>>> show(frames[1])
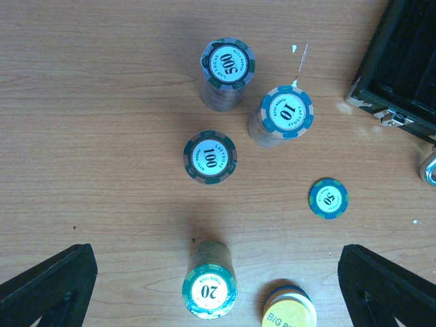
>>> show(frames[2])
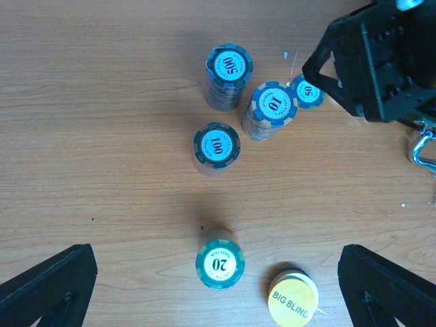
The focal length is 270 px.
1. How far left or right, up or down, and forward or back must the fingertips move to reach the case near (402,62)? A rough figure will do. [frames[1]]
I can touch the case near (402,62) with my fingertips by moving 169 millimeters to the right, 55 millimeters up and 188 millimeters forward.
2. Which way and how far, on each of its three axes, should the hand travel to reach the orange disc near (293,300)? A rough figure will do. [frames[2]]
The three-part move needed to put the fingertips on the orange disc near (293,300) is 75 millimeters to the right, 158 millimeters down and 109 millimeters forward.
